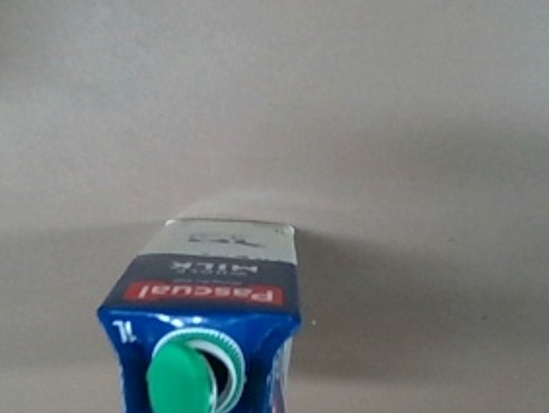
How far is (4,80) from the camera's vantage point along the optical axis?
0.429 m

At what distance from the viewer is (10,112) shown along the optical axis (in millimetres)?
431

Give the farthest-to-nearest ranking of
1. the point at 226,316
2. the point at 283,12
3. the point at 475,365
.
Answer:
the point at 475,365 > the point at 283,12 > the point at 226,316

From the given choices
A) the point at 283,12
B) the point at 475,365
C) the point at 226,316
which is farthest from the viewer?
the point at 475,365

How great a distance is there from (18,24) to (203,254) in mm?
189

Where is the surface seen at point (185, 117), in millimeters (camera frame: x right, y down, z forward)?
(-51, -50, 433)

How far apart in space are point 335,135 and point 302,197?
0.040 metres

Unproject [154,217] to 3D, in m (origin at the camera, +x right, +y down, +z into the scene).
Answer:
(-0.071, 0.007, 0.441)

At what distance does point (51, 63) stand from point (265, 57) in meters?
0.121

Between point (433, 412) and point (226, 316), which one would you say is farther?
point (433, 412)

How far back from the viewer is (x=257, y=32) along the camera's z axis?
0.427 m

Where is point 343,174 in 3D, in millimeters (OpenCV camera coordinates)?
(39, -18, 439)

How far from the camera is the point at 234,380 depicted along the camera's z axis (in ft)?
0.832

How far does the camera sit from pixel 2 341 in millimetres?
451

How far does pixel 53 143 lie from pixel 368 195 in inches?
7.26

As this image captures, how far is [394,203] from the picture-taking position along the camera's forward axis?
0.441 m

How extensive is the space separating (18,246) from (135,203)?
75 mm

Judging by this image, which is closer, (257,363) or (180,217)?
(257,363)

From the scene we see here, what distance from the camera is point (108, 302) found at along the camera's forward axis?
263mm

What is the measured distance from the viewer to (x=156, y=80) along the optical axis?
430 millimetres

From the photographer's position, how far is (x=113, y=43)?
0.427 meters

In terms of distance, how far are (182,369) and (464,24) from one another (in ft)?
0.904
